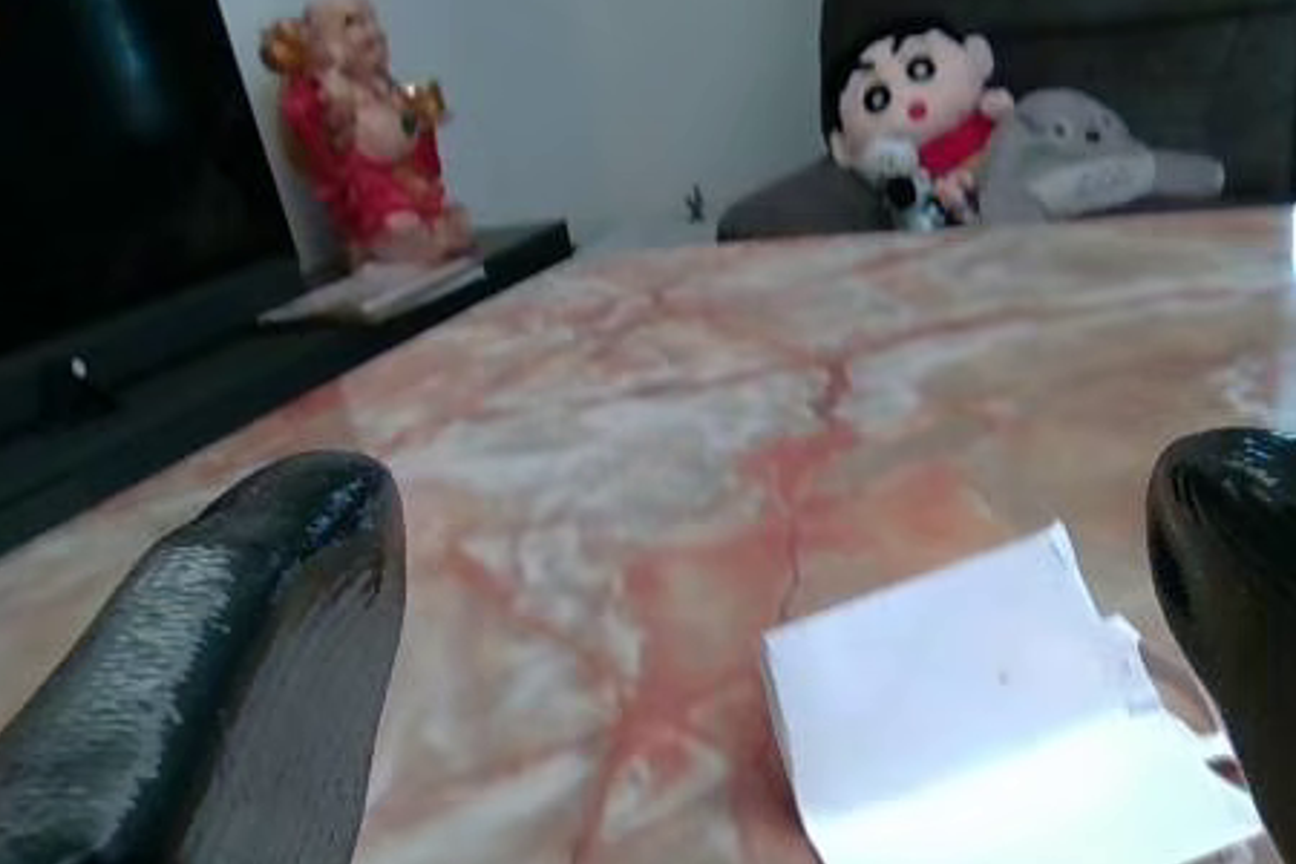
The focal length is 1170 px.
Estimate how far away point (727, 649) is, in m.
0.36
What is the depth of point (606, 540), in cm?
45.1
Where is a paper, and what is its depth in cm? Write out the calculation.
Position in the image: (986, 756)
Endpoints: (805, 829), (1162, 697)
Apparent size = √((1162 − 805)² + (829 − 697)²) = 381 px
True size ≈ 9.2 cm
Distance from the camera = focal length × true size / apparent size = 1170 × 9.2 / 381 = 28.3 cm
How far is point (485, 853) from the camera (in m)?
0.29
